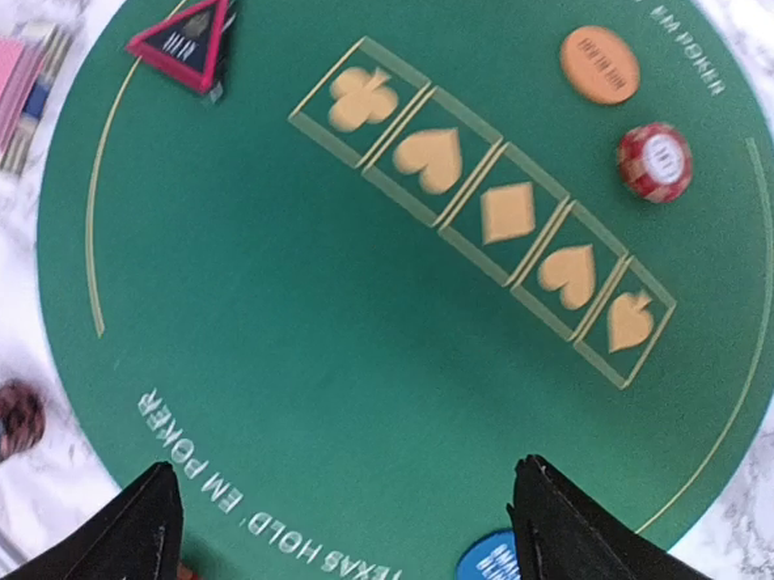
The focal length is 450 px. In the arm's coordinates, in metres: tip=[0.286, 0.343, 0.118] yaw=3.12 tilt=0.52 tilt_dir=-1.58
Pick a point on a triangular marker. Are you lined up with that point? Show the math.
Triangular marker: pixel (187, 46)
Going straight down, the gripper lands at: (348, 390)
Offset right in the picture ≈ -0.081 m
Offset up in the picture ≈ 0.169 m
Picture right, in the arm's axes = (cos(yaw), sin(yaw)) = (cos(3.12), sin(3.12)) = (-1.000, 0.022)
Picture up, in the arm's axes = (-sin(yaw), cos(yaw)) = (-0.022, -1.000)
Move = offset right × picture right + offset up × picture up = -0.081 × (-1.000, 0.022) + 0.169 × (-0.022, -1.000) = (0.077, -0.171) m
New position = tip + move = (0.286, 0.343) + (0.077, -0.171) = (0.363, 0.172) m
Length of the move = √(0.077² + (-0.171)²) = 0.188 m
Lined up (within 0.02 m)? 0.188 ≥ 0.02, so no
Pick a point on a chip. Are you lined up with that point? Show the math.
Chip: pixel (652, 153)
Going straight down, the gripper lands at: (348, 390)
Offset right in the picture ≈ 0.161 m
Offset up in the picture ≈ 0.113 m
Picture right, in the arm's axes = (cos(yaw), sin(yaw)) = (cos(3.12), sin(3.12)) = (-1.000, 0.022)
Picture up, in the arm's axes = (-sin(yaw), cos(yaw)) = (-0.022, -1.000)
Move = offset right × picture right + offset up × picture up = 0.161 × (-1.000, 0.022) + 0.113 × (-0.022, -1.000) = (-0.163, -0.109) m
New position = tip + move = (0.286, 0.343) + (-0.163, -0.109) = (0.123, 0.234) m
Length of the move = √((-0.163)² + (-0.109)²) = 0.196 m
Lined up (within 0.02 m)? 0.196 ≥ 0.02, so no
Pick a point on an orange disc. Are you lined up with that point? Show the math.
Orange disc: pixel (600, 66)
Going straight down, the gripper lands at: (348, 390)
Offset right in the picture ≈ 0.144 m
Offset up in the picture ≈ 0.169 m
Picture right, in the arm's axes = (cos(yaw), sin(yaw)) = (cos(3.12), sin(3.12)) = (-1.000, 0.022)
Picture up, in the arm's axes = (-sin(yaw), cos(yaw)) = (-0.022, -1.000)
Move = offset right × picture right + offset up × picture up = 0.144 × (-1.000, 0.022) + 0.169 × (-0.022, -1.000) = (-0.148, -0.166) m
New position = tip + move = (0.286, 0.343) + (-0.148, -0.166) = (0.138, 0.177) m
Length of the move = √((-0.148)² + (-0.166)²) = 0.222 m
Lined up (within 0.02 m)? 0.222 ≥ 0.02, so no
